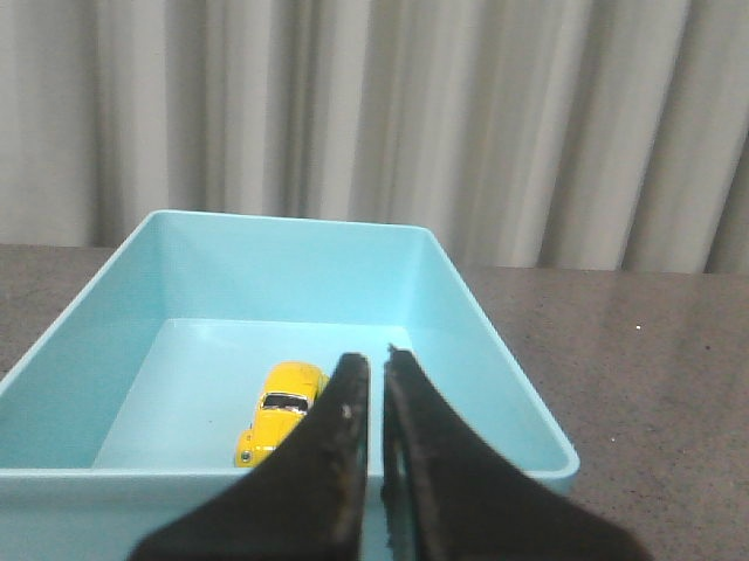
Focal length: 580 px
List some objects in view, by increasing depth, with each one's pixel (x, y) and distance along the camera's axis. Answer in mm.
- yellow toy car: [290, 388]; 369 mm
- light blue plastic bin: [129, 413]; 376 mm

